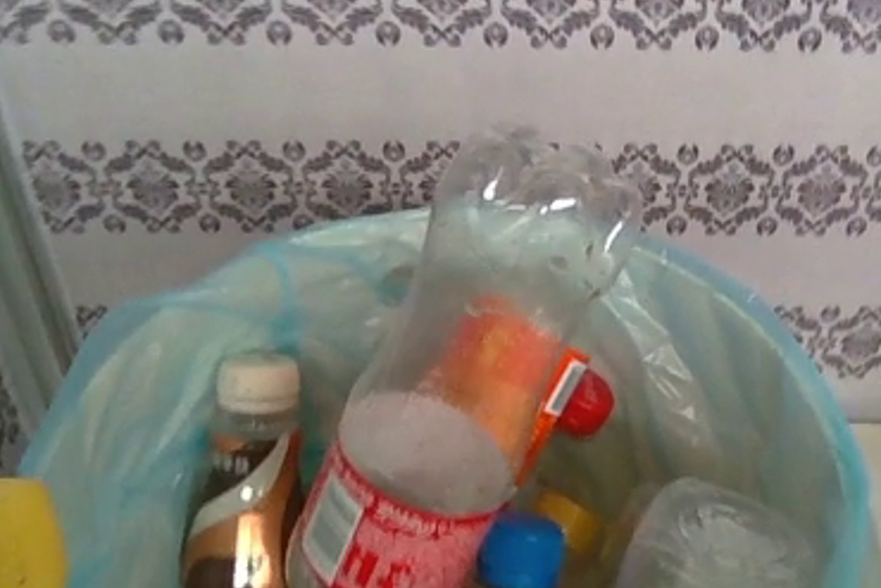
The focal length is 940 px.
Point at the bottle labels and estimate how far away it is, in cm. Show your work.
Location: (379, 529)
Edge pixels: (305, 510), (470, 573)
Span in the image = √((470 − 305)² + (573 − 510)²) = 177 px
Physical span ≈ 5.9 cm
Distance = focal length × physical span ÷ span in the image = 940 × 5.9 ÷ 177 = 31.3 cm
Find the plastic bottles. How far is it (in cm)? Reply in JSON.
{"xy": [465, 422], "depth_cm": 32.0}
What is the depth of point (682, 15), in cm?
52.3
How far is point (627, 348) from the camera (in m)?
0.410
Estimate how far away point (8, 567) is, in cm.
8.5
